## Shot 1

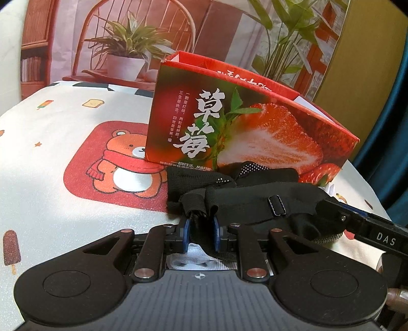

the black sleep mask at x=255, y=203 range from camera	177 mm
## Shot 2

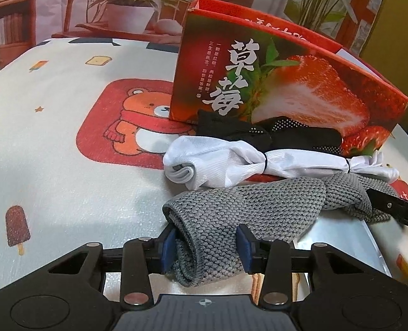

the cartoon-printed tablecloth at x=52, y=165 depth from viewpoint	188 mm
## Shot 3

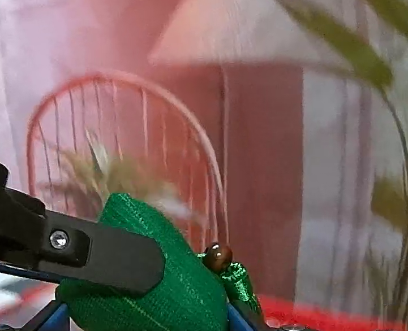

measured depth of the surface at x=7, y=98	773 mm
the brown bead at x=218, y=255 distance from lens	143 mm
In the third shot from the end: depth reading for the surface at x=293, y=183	205 mm
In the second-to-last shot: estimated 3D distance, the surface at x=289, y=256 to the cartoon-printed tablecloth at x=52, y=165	206 mm
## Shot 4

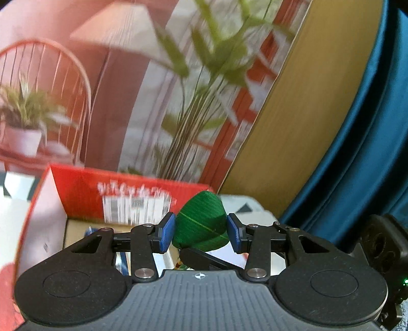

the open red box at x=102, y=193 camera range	305 mm
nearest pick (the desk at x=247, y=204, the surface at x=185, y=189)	the surface at x=185, y=189
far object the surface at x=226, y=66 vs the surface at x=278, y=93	the surface at x=278, y=93
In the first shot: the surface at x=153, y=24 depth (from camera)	464 mm
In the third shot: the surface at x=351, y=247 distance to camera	540 mm
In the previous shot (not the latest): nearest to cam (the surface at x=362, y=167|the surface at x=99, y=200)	the surface at x=362, y=167
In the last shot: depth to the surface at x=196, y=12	365 mm
